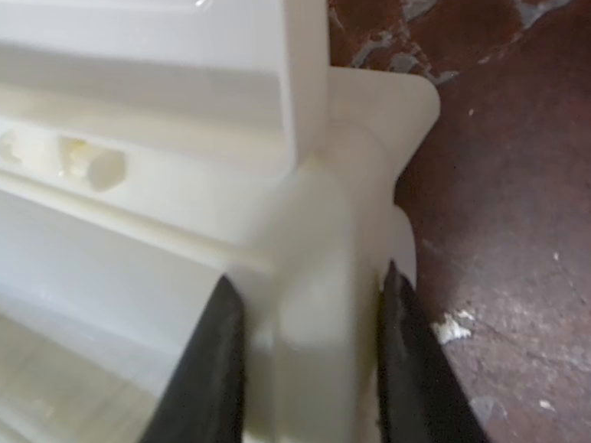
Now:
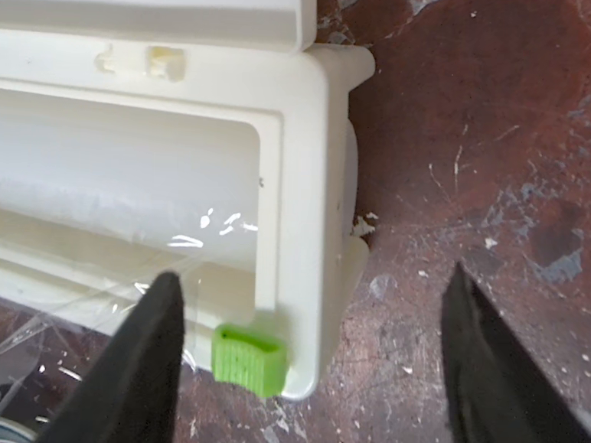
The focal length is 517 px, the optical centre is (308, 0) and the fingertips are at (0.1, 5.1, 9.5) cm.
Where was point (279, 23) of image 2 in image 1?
[257, 96]
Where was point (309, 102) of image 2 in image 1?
[320, 243]
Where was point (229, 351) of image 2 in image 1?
out of view
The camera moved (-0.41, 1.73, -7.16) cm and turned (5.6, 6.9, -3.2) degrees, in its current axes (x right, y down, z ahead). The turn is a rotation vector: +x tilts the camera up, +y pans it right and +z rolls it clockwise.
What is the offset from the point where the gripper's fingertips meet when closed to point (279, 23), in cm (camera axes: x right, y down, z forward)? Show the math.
In image 1: (257, 96)
Lens distortion: small
With the camera's turn undone = (257, 96) rotated by (-5.6, -6.9, 3.2) degrees = (184, 147)
Shift in y = 147 − 23 = 124 px
Pixels from centre = 147 − 0 = 147 px
Depth = (focal length × move down − pixels from centre × move ahead) / shift = (517 × 1.73 − 147 × (-7.16)) / 124 = (894.41 − (-1052.52)) / 124 = 1946.93 / 124 = 15.7 cm
Right of the camera = (x − centre x) × depth / focal length = (279 − 308) × 15.7 / 517 = -0.9 cm
Down from the camera = (y − centre y) × depth / focal length = (23 − 0) × 15.7 / 517 = 0.7 cm
Offset = (right, down, depth) − fingertips = (-0.9, 0.7, 15.7) − (0.1, 5.1, 9.5) = (-1.0, -4.4, 6.2) cm
Between the fingers? no
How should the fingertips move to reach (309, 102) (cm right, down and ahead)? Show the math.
In image 1: (320, 243)
Lens distortion: small
With the camera's turn undone = (320, 243) rotated by (-5.6, -6.9, 3.2) degrees = (241, 308)
Shift in y = 308 − 102 = 206 px
Pixels from centre = 308 − 0 = 308 px
Depth = (focal length × move down − pixels from centre × move ahead) / shift = (517 × 1.73 − 308 × (-7.16)) / 206 = (894.41 − (-2205.28)) / 206 = 3099.69 / 206 = 15.0 cm
Right of the camera ≈ 0.0 cm
Down from the camera ≈ 2.8 cm
Offset = (right, down, depth) − fingertips = (0.0, 2.8, 15.0) − (0.1, 5.1, 9.5) = (-0.1, -2.3, 5.5) cm
Between the fingers? no
